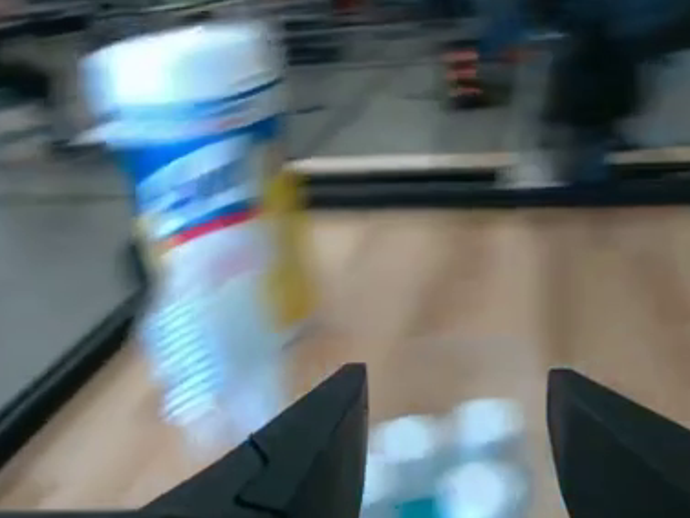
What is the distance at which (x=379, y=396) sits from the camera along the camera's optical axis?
0.37 m

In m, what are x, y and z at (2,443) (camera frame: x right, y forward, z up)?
(-0.205, 0.371, -0.112)

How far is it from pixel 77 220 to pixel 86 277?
73.1cm

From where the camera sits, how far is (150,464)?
35.1cm

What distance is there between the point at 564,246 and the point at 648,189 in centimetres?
12.4

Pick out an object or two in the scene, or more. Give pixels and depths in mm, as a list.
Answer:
- holder (443,493): 293 mm

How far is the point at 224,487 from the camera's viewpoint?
0.06m

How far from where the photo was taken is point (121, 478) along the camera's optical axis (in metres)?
0.34

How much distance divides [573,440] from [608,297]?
1.253 feet

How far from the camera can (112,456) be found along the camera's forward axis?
36.1cm

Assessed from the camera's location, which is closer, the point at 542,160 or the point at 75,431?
the point at 75,431

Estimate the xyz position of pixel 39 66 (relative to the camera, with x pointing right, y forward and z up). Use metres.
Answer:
(-1.836, 3.829, 1.159)

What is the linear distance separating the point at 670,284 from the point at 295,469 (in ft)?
1.47

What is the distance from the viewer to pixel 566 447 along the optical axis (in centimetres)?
9.0

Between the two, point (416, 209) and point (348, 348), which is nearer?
point (348, 348)

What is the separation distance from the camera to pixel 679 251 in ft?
1.56

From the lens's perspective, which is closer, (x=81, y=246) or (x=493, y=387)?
(x=493, y=387)

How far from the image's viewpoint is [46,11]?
368.5cm
